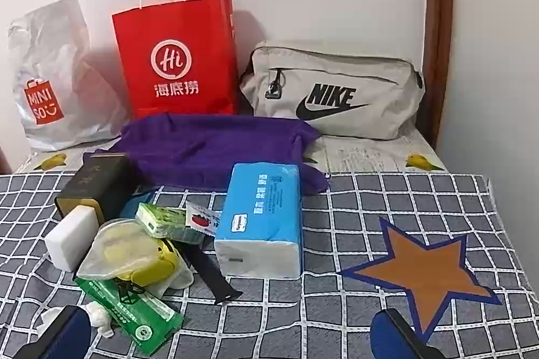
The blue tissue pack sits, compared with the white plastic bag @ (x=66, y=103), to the right in the photo.
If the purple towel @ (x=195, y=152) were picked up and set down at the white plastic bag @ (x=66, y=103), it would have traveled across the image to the left.
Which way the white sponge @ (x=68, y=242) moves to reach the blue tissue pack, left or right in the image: right.
